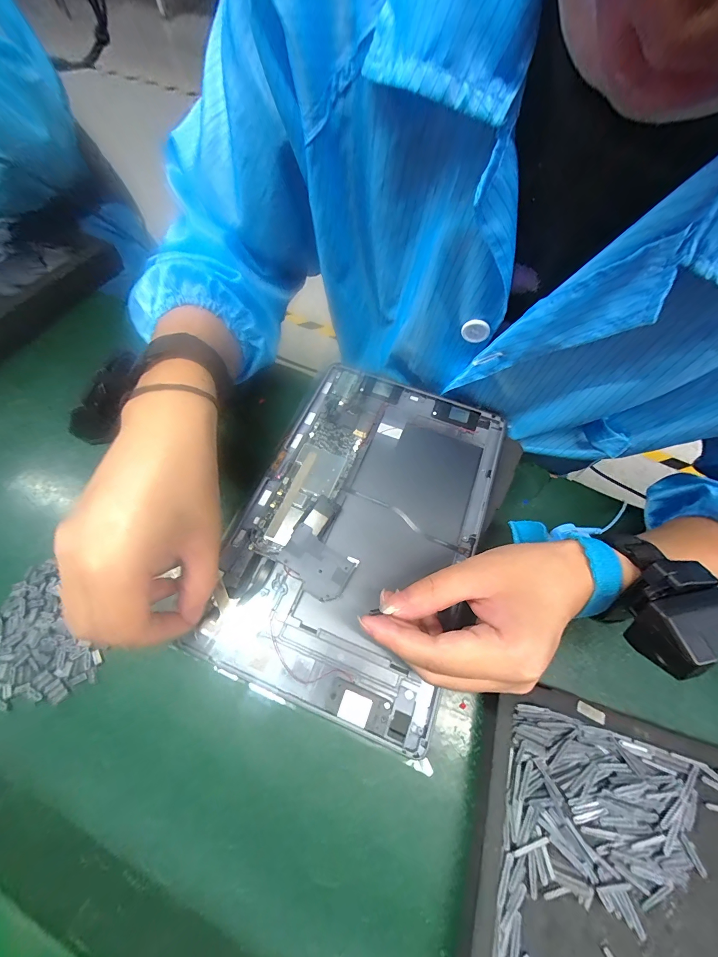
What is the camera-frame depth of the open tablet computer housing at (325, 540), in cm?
25.4
